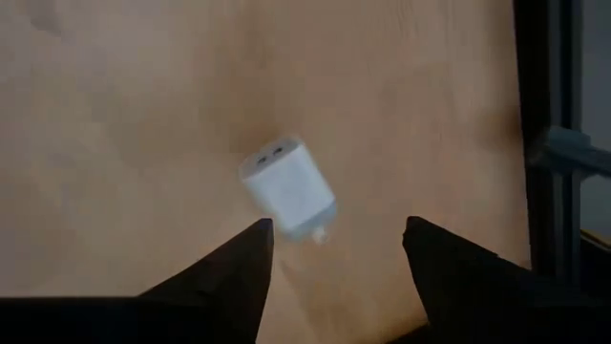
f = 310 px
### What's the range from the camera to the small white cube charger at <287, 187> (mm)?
132 mm

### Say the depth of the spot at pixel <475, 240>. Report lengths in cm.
21.2 cm

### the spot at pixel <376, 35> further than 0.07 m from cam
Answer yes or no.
yes

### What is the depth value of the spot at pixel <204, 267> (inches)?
2.7 in

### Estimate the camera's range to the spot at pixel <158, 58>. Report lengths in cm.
13.4 cm

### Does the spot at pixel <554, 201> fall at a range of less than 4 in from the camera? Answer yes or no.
no

